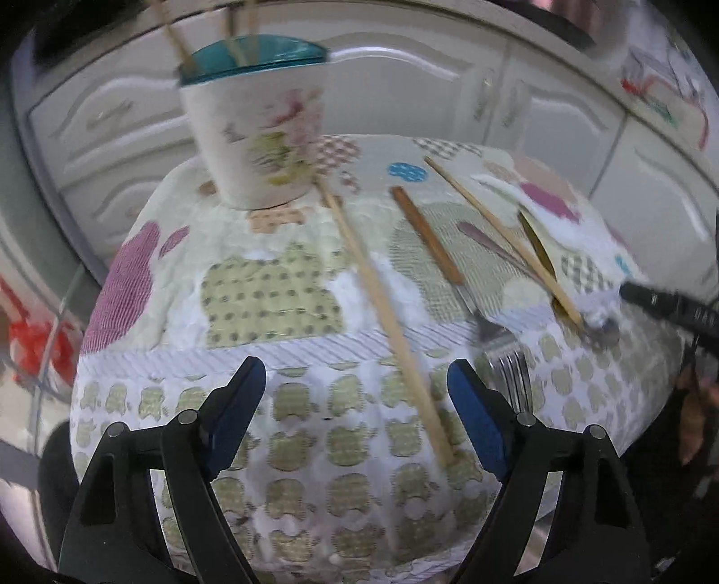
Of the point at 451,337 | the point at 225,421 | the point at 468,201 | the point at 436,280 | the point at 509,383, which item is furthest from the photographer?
the point at 468,201

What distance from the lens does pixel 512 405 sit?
11.8cm

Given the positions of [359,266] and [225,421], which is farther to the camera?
[359,266]

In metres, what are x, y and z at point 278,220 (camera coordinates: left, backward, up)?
(0.057, -0.198, 0.055)

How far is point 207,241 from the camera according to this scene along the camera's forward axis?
0.18m

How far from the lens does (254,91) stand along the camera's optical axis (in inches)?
4.98

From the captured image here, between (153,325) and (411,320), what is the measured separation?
15.4 cm

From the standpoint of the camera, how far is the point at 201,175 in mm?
243

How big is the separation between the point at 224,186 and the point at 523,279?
0.24m

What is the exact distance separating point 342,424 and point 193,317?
10.3cm

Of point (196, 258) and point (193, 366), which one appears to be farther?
point (196, 258)

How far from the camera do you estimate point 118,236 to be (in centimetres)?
44.0

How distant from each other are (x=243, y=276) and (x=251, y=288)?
0.01 metres

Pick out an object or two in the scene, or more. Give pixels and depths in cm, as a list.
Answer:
- pink-handled utensil (477, 234): 20.3 cm
- quilt-covered counter (270, 288): 15.8 cm
- floral cup (259, 135): 15.4 cm
- wooden-handled fork (432, 243): 18.8 cm
- gold utensil (537, 247): 19.8 cm
- loose chopstick (387, 315): 15.1 cm

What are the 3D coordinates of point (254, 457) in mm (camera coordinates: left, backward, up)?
(44, -100, -72)

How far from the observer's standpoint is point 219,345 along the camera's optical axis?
0.436ft

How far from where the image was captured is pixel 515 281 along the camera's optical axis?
0.572ft

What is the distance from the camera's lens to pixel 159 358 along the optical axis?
12.4cm
